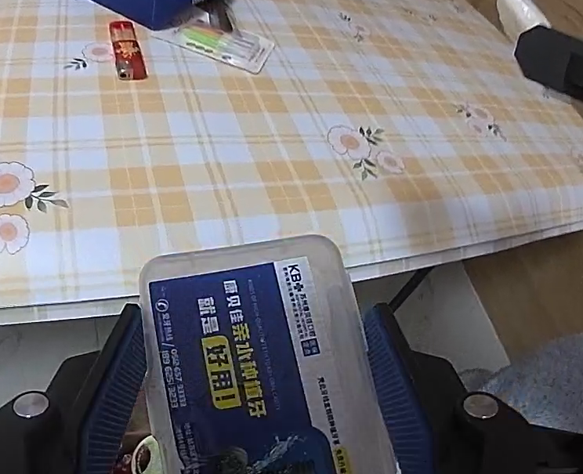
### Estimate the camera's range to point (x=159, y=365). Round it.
~11 cm

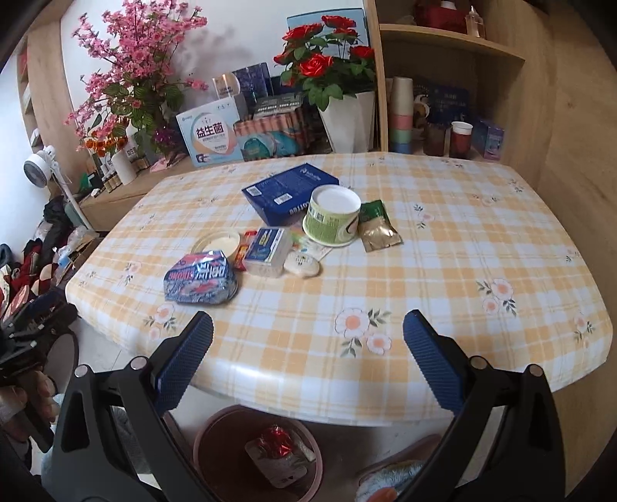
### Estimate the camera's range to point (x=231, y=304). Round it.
~30 cm

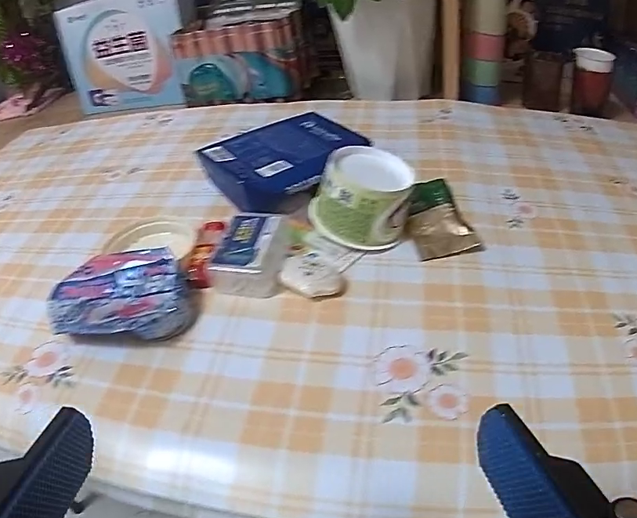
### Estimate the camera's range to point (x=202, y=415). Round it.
~29 cm

